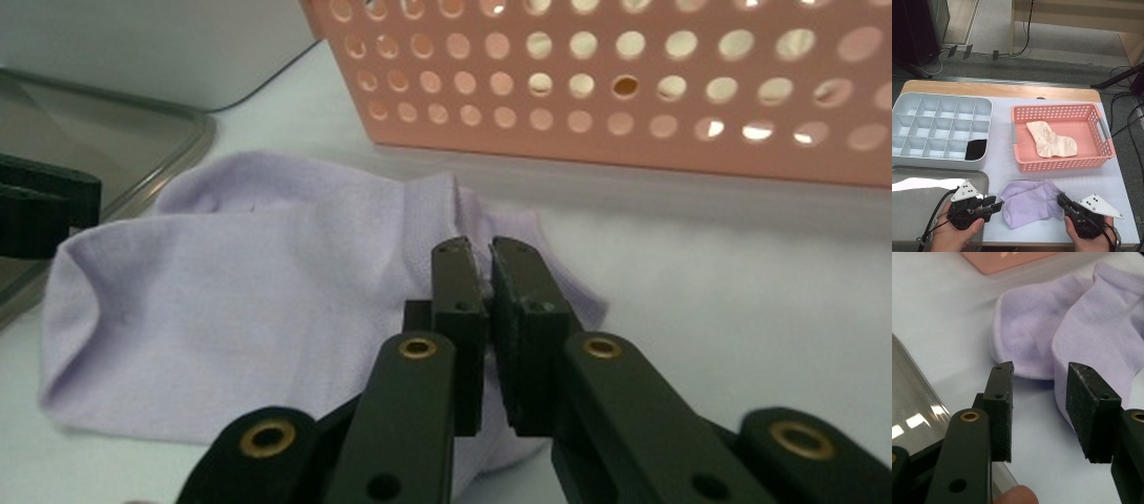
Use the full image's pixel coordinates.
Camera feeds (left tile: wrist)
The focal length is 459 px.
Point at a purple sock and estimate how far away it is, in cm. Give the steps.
Position in the image: (241, 292)
Opposite edges: (41, 359), (519, 210)
Apparent size = sqrt((519 - 41)^2 + (359 - 210)^2) = 501 px
Actual size ≈ 17.9 cm
Depth = focal length * actual size / apparent size = 459 * 17.9 / 501 = 16.4 cm
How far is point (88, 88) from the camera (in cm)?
32.7
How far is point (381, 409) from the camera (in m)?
0.058
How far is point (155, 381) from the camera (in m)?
0.150
